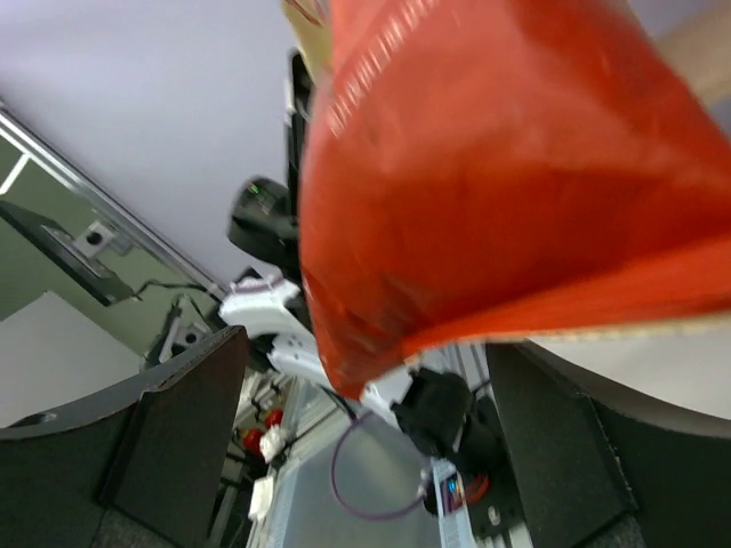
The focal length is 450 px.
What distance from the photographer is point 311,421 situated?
40.79 inches

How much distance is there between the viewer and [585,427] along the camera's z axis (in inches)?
3.20

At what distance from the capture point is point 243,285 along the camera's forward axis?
558 mm

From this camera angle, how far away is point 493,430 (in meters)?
0.567

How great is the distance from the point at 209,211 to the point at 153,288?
8.84 inches

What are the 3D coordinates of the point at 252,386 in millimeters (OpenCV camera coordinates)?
(-384, 353, 1464)

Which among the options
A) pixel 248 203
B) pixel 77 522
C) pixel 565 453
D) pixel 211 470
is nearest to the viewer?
pixel 77 522

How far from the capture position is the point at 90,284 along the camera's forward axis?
24.92 inches

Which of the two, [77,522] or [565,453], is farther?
[565,453]

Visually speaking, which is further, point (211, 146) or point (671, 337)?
point (211, 146)

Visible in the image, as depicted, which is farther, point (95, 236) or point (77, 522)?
point (95, 236)

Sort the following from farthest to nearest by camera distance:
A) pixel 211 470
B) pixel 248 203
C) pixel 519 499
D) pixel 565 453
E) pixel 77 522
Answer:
pixel 519 499 → pixel 248 203 → pixel 211 470 → pixel 565 453 → pixel 77 522

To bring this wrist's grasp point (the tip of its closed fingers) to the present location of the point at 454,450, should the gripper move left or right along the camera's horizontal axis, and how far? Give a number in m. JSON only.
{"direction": "right", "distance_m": 0.097}

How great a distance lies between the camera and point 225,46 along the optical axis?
0.651 metres

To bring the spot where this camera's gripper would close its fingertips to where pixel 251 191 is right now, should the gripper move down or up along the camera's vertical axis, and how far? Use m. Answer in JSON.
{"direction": "up", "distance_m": 0.089}

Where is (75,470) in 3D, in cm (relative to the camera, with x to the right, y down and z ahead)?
(-4.2, 2.8, 6.3)

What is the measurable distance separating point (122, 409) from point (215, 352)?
0.039 meters

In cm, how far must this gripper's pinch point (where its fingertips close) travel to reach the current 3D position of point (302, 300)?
27.8

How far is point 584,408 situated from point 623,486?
1.5 centimetres

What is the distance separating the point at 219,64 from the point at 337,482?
70.6 cm

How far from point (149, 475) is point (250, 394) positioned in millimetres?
1427

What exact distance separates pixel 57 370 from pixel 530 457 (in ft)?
9.240

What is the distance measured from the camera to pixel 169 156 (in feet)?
2.376

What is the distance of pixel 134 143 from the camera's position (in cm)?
71.4

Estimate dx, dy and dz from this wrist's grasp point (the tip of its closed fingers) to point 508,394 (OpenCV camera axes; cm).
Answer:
(4.1, 1.3, -2.4)

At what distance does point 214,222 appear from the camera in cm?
77.2

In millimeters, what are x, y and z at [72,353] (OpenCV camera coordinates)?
(-1640, 410, 2439)
